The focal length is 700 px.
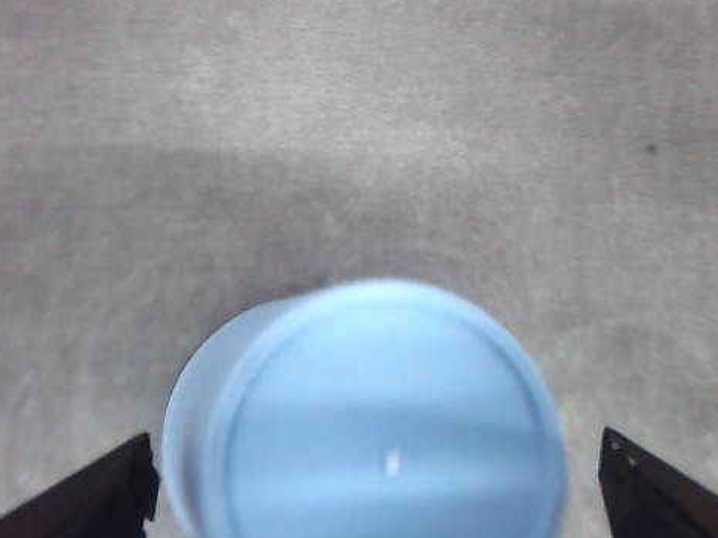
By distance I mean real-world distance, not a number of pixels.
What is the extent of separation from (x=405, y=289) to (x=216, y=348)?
0.351ft

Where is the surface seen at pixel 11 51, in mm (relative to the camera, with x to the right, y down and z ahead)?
(-106, -67, 220)

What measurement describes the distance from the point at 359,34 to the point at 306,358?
0.540ft

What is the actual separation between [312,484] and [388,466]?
0.012 meters

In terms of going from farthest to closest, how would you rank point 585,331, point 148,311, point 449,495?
point 585,331 > point 148,311 > point 449,495

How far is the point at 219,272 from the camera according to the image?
21.7cm

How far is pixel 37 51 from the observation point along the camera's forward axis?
0.727 feet

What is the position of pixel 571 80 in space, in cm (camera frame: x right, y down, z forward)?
(7.6, -6.8, 25.1)

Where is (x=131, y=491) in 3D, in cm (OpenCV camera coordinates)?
(-3.6, 3.6, 11.3)

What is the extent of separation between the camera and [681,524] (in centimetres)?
9.4

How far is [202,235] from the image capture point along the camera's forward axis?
0.715ft

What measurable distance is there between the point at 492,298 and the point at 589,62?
9.7 cm

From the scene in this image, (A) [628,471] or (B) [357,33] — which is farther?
(B) [357,33]

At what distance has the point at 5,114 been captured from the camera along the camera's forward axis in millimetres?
216

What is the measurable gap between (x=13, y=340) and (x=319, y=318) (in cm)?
13.4

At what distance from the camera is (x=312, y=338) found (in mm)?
107

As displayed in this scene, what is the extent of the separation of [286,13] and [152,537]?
17.0 centimetres

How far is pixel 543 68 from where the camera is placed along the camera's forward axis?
25.0 cm

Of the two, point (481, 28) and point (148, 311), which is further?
point (481, 28)

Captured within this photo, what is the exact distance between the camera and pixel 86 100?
0.221 m

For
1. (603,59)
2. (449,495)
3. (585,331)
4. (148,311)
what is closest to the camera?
(449,495)

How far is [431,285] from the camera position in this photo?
0.744 ft

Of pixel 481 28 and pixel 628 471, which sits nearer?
pixel 628 471
